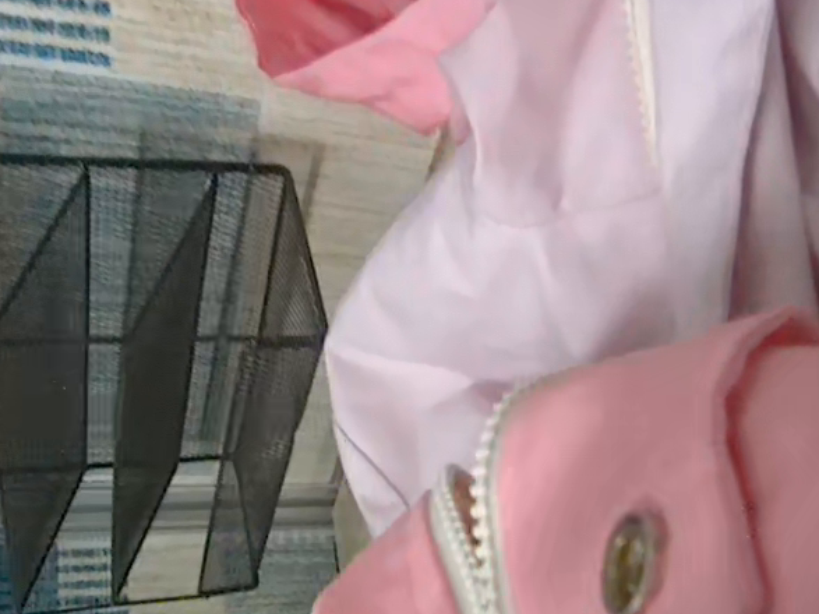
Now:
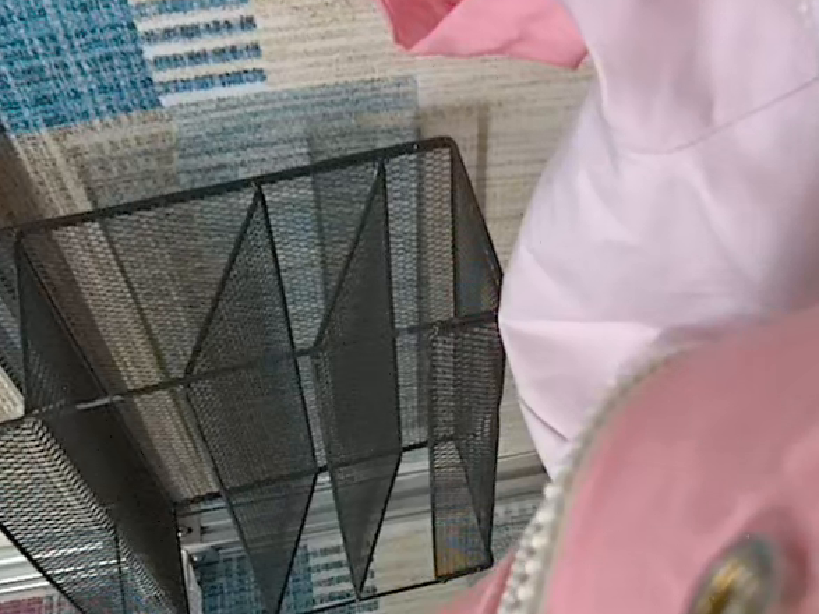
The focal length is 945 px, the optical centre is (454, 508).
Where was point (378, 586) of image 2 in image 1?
[132, 595]
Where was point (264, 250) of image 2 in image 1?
[76, 232]
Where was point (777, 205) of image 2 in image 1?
[601, 291]
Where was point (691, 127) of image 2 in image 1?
[542, 210]
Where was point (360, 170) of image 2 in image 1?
[191, 177]
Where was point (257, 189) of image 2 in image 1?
[83, 169]
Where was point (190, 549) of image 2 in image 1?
out of view
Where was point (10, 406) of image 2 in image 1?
out of view
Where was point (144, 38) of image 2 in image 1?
out of view
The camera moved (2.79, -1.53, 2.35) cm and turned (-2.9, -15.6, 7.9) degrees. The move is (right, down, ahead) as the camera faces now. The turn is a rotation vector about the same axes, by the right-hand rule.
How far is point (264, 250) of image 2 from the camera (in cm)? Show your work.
Same point in image 1: (76, 232)
Lens distortion: small, but non-square pixels can throw off triangulation
Depth ≈ 56.0 cm
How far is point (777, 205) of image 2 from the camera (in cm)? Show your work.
Same point in image 1: (601, 291)
Lens distortion: small, but non-square pixels can throw off triangulation
Depth ≈ 24.7 cm
